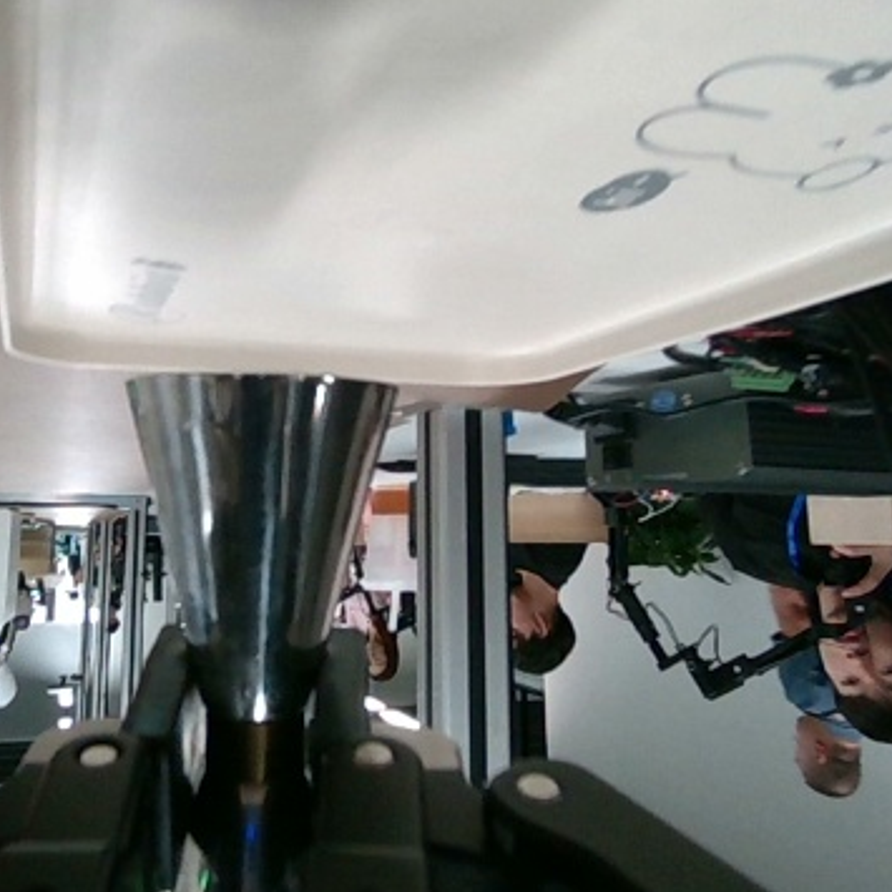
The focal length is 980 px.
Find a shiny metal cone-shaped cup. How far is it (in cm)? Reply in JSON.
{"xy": [257, 461], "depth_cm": 14.0}
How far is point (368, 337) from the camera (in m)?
0.389
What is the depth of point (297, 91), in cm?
17.5
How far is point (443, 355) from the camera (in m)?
0.419
